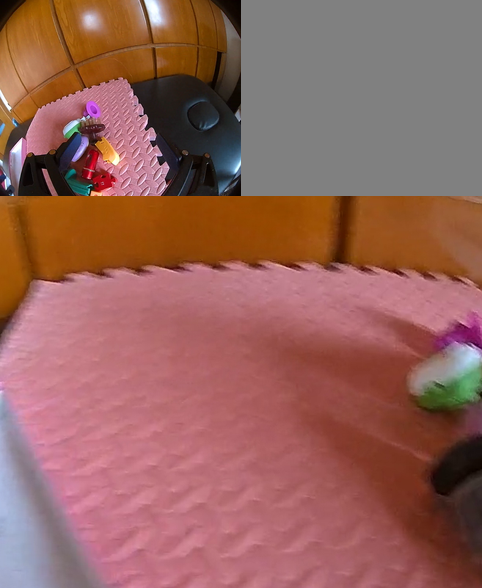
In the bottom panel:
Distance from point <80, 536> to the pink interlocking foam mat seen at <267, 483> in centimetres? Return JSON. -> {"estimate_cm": 11.6}
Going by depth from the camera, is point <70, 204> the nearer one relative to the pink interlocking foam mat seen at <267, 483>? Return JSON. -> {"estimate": false}
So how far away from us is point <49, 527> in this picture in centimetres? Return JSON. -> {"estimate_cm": 23.2}
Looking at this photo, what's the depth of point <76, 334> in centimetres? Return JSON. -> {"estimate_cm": 40.9}
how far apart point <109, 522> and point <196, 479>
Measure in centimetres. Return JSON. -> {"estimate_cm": 6.0}
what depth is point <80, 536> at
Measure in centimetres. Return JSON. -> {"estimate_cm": 22.0}
